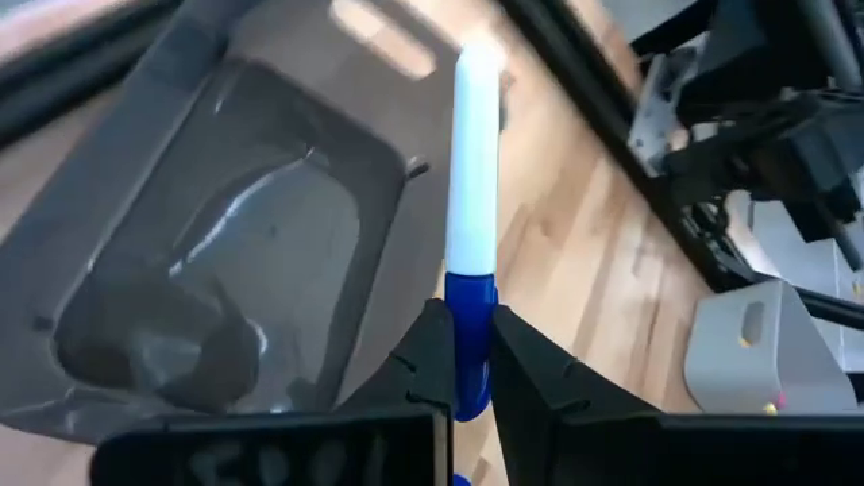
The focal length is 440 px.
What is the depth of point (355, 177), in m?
0.259
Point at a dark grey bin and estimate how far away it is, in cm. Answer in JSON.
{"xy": [257, 257], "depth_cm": 21.6}
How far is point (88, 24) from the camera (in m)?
0.182
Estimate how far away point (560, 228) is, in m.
0.368
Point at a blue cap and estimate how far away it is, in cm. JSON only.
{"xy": [471, 324], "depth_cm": 9.4}
